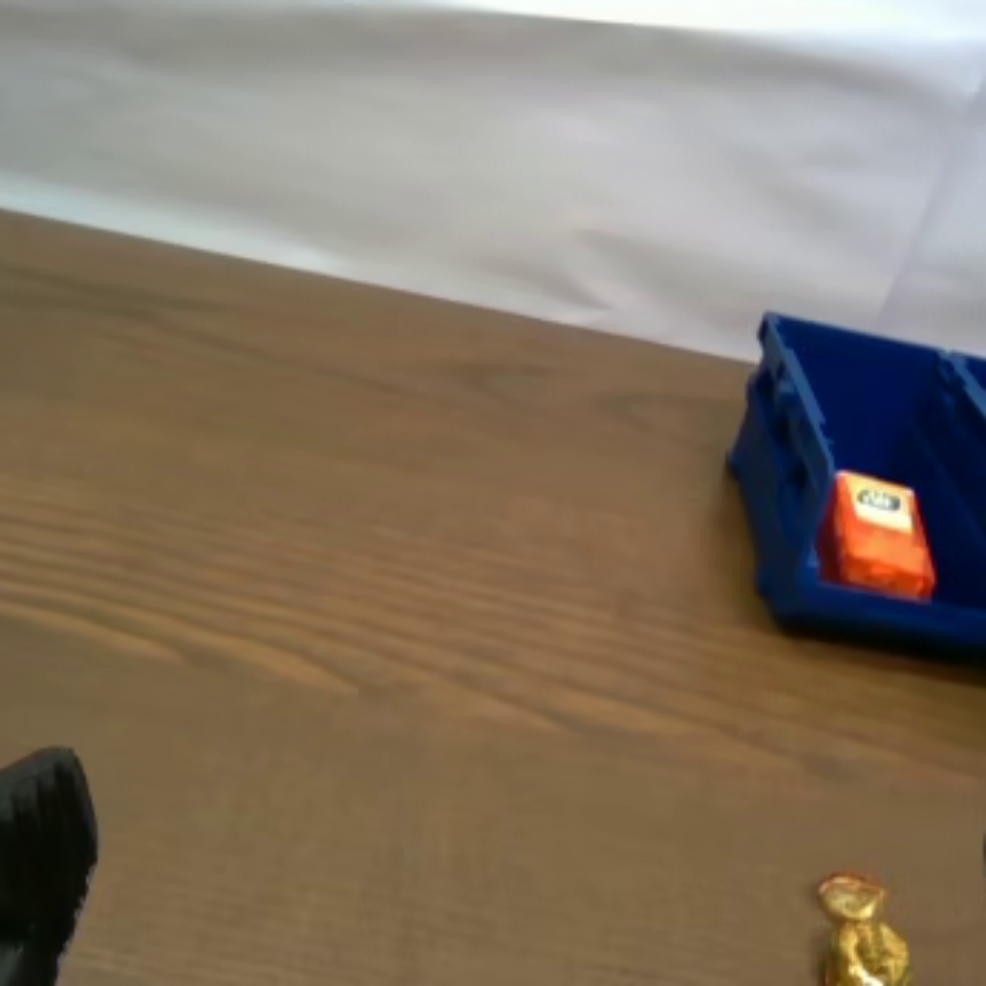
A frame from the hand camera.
What is the Euclidean distance from the gripper fingertips to the gold candy at (x=861, y=932) in inches?
8.7 inches
